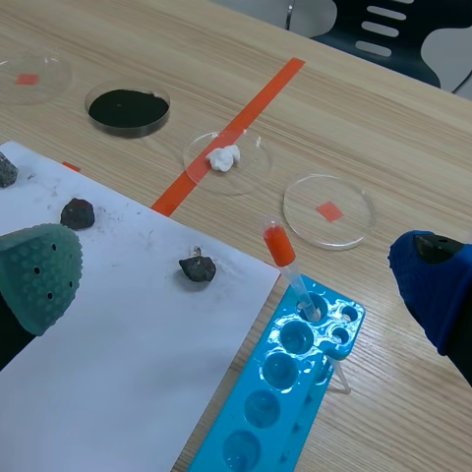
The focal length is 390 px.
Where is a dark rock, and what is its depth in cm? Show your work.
Pixel: (77, 213)
Opposite edges: (77, 199), (77, 229)
Apparent span = 229 - 199 = 30 px
Physical span ≈ 2.6 cm
Depth = focal length * physical span / apparent span = 390 * 2.6 / 30 = 33.8 cm
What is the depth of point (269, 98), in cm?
47.2
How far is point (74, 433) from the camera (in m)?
0.243
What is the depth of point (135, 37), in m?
0.509
